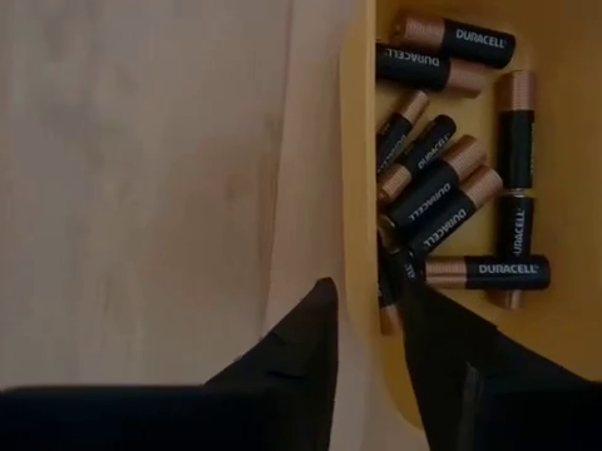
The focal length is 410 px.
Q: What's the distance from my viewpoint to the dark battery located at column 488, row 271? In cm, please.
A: 16.0cm
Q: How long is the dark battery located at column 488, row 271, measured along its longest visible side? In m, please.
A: 0.051m
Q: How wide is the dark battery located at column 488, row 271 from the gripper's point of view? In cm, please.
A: 1.3cm
